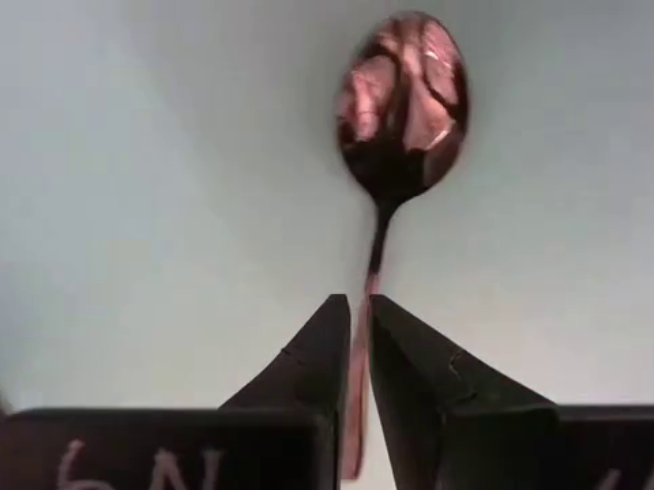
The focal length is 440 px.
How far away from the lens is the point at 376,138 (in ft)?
0.452

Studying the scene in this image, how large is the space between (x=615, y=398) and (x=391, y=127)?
0.119 metres

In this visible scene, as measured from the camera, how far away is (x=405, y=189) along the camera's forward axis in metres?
0.142

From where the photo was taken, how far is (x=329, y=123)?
143 mm

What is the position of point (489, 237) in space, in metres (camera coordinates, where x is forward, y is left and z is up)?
(0.142, -0.052, 0.002)

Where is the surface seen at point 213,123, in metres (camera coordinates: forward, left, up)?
(0.152, 0.039, 0.042)

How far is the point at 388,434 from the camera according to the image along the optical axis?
0.287 ft

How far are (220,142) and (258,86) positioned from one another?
2.4cm

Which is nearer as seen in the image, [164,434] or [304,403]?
[164,434]

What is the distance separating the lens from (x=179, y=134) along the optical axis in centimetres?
15.6

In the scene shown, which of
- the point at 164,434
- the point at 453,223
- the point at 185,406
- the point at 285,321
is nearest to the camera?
the point at 164,434

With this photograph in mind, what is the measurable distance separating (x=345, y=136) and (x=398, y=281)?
52 mm

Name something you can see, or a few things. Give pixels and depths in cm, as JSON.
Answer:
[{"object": "spoon", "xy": [401, 101], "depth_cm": 13.3}]

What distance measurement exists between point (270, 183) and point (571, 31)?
100 millimetres

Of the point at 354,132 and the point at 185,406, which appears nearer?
the point at 354,132

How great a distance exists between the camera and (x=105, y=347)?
0.646 ft

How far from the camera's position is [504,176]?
5.34 inches

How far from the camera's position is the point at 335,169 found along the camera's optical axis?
0.483 feet
